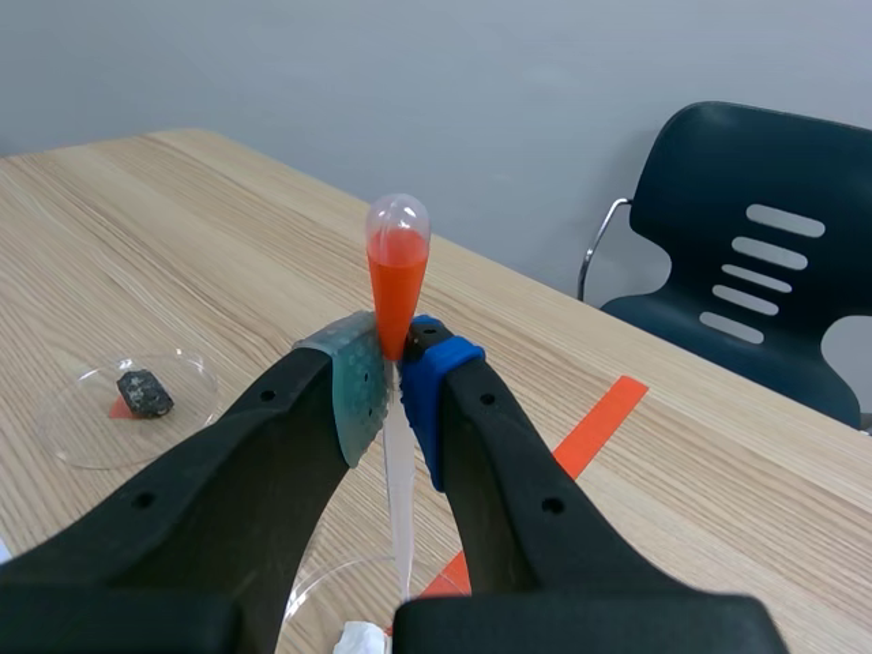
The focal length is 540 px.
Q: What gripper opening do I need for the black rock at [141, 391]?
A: 2.1 cm
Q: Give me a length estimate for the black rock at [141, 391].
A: 3.0 cm
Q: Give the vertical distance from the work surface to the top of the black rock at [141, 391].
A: 2.3 cm
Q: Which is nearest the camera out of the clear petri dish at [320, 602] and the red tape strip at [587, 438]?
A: The clear petri dish
